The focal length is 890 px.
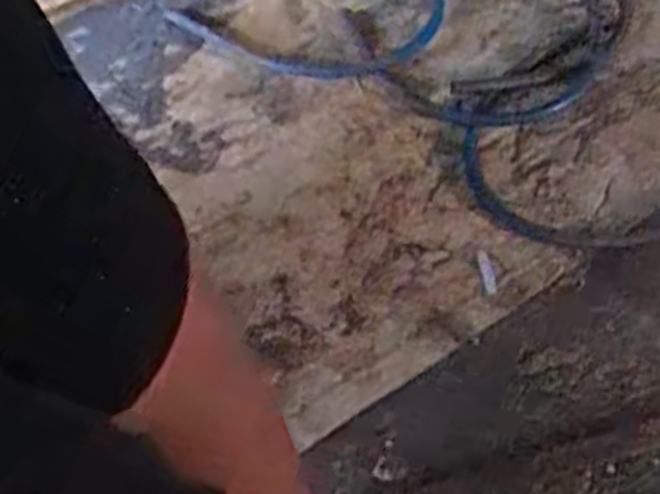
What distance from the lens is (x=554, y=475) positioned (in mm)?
614

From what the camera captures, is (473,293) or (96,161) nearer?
(96,161)

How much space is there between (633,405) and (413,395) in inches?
6.38

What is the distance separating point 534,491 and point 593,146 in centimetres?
31.3

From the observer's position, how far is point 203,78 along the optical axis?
82.5 cm

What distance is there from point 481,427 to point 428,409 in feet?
0.13

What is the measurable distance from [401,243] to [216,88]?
0.24 meters

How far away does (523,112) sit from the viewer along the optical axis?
77.7cm

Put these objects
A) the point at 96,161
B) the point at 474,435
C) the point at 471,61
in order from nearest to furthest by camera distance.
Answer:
the point at 96,161 < the point at 474,435 < the point at 471,61

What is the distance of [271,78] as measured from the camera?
803 millimetres

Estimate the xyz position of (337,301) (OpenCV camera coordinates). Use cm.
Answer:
(0.6, 4.2, 69.7)

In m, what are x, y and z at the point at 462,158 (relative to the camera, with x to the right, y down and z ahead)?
(0.116, -0.077, 0.766)

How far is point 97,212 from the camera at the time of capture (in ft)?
0.92

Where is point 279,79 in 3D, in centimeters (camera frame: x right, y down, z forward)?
(-4.5, -15.1, 80.4)

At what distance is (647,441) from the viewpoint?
62.2 centimetres

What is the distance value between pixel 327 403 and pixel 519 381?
14.1 centimetres

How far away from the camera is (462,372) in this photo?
0.66 meters

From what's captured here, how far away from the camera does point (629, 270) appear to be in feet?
2.29

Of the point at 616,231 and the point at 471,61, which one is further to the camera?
the point at 471,61

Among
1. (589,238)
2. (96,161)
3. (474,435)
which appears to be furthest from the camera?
(589,238)

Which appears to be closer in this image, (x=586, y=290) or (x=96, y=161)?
(x=96, y=161)

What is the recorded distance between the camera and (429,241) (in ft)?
2.33

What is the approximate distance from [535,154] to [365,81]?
0.561 feet
